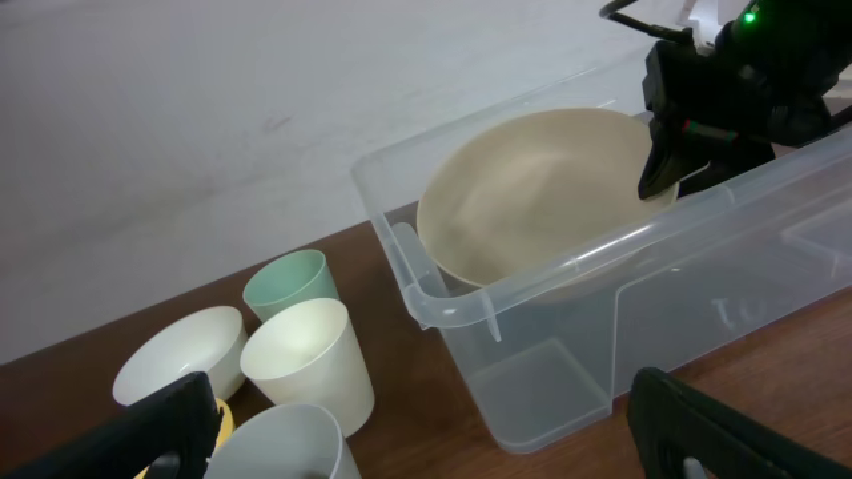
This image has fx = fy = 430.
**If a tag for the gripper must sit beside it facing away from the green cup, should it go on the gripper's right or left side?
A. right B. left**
A.

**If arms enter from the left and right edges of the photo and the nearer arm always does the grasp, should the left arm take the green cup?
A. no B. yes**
B.

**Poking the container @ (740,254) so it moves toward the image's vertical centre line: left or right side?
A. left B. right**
B.

